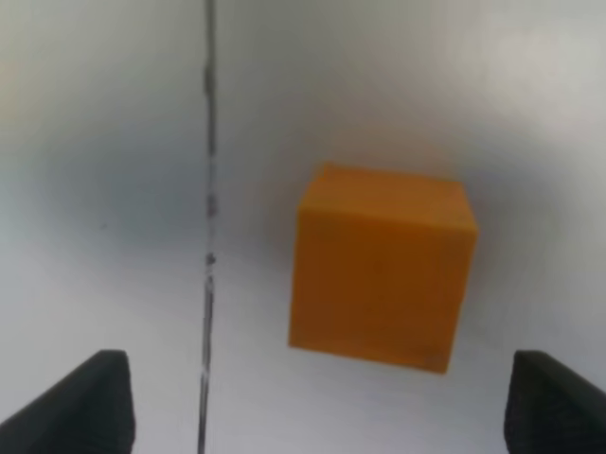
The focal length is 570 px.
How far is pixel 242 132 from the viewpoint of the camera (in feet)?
0.639

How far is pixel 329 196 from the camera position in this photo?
0.551 feet

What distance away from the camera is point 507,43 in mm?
167

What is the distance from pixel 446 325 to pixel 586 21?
3.70 inches

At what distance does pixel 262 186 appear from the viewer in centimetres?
20.2

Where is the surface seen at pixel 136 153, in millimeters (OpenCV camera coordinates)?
(-58, -25, 204)

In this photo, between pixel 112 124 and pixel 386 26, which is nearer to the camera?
pixel 386 26

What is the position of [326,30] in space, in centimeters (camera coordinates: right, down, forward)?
(0.7, -5.9, 17.6)

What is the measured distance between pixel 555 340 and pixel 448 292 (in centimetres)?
6.7

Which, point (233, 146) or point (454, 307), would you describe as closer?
point (454, 307)

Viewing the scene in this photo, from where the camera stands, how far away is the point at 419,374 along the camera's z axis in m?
0.221

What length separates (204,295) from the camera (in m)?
0.225

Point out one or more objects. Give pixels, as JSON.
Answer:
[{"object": "orange block", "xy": [379, 270]}]

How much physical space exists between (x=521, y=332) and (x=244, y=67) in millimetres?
131

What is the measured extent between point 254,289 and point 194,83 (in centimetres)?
7.9

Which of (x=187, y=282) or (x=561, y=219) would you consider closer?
(x=561, y=219)

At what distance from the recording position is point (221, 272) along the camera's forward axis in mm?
219

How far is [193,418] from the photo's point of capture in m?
0.254
